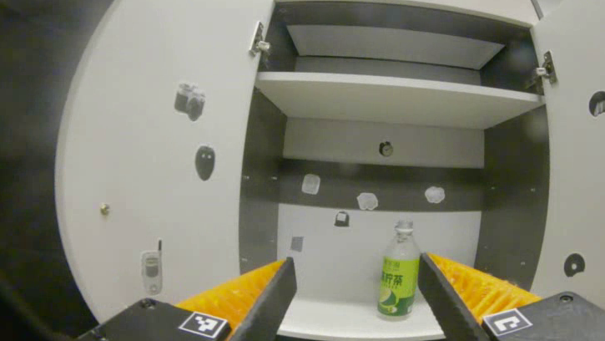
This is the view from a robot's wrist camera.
[INFO] camera proximity the white cabinet @ x=400, y=103 vs the spot at pixel x=152, y=164: the spot at pixel x=152, y=164
[INFO] lens-to-bottom shelf @ x=343, y=320 distance: 15.4 inches
[INFO] the spot at pixel x=455, y=328 depth from viewpoint: 3.2 inches
[INFO] est. distance the bottom shelf @ x=343, y=320 to the white cabinet @ x=400, y=103: 17.3 inches
[INFO] depth gap the spot at pixel x=163, y=86 vs the spot at pixel x=519, y=310: 5.5 inches
